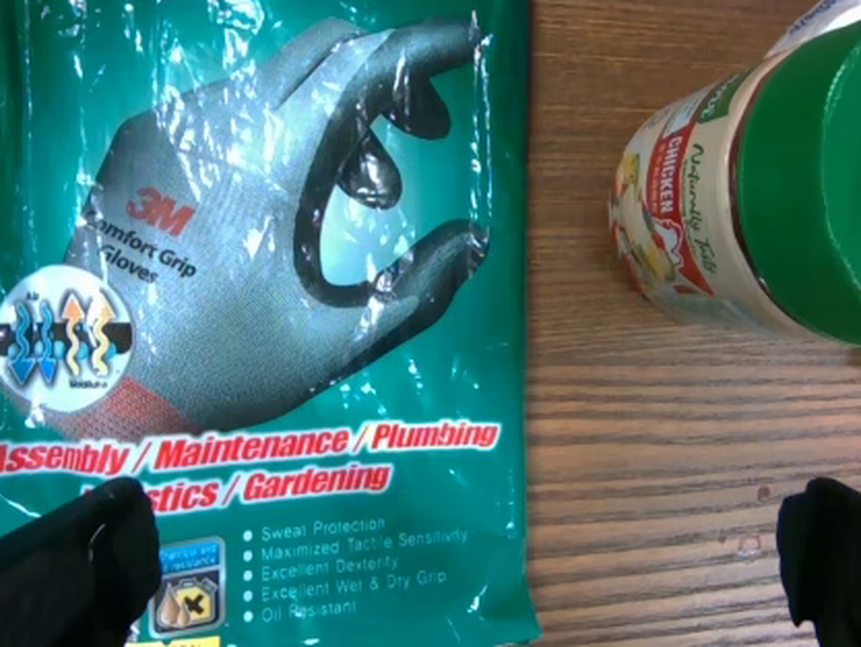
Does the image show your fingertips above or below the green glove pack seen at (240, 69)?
Below.
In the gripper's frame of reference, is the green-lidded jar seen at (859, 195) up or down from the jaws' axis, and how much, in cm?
Up: 3.4 centimetres.
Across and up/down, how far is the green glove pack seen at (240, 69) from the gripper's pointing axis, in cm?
Left: 5.5 centimetres; up: 4.7 centimetres.
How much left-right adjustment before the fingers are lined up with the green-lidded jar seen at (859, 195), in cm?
Right: 6.7 centimetres.
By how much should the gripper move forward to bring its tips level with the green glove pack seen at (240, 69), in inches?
~3.5 inches.
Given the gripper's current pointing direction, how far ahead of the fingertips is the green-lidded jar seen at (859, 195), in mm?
~40 millimetres.
